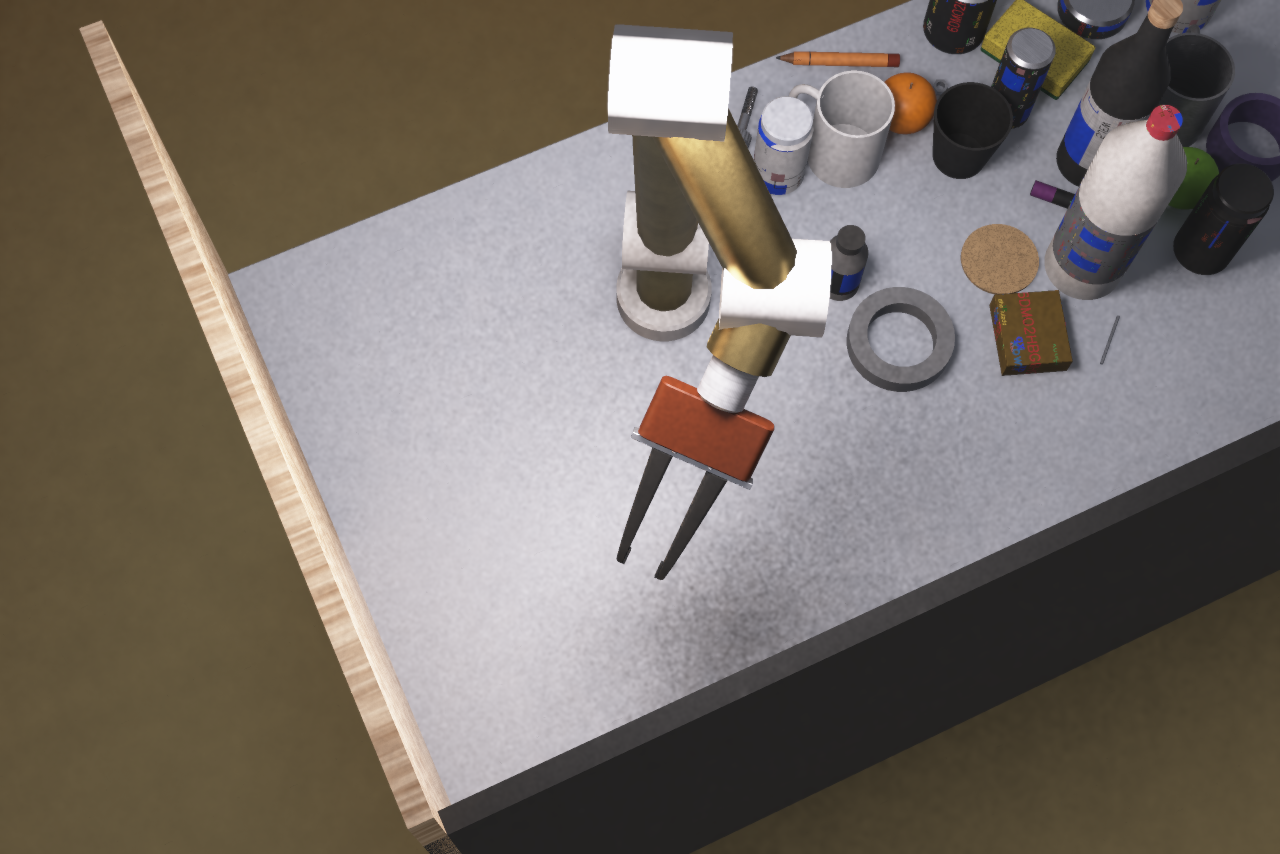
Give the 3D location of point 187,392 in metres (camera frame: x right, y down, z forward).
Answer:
(-0.678, -0.052, 2.511)

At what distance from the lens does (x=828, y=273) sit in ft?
4.450

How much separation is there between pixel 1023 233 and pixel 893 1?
3.277 ft

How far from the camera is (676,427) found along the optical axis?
4.692 ft

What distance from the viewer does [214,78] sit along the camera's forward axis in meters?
2.707

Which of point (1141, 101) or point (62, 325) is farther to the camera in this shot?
point (62, 325)

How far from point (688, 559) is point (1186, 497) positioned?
1.755ft

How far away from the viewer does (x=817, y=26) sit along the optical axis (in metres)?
2.752

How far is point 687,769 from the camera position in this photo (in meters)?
1.554

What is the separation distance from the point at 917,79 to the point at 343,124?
3.644 feet

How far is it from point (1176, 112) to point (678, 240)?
490mm

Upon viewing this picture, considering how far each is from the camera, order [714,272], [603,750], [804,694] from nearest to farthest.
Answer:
[603,750] → [804,694] → [714,272]

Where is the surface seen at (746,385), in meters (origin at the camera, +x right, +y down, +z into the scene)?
(0.089, -0.035, 1.408)

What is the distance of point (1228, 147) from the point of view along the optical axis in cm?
188.9

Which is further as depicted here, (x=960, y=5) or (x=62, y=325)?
(x=62, y=325)

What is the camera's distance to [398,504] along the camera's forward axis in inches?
70.06

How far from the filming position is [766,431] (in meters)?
1.424
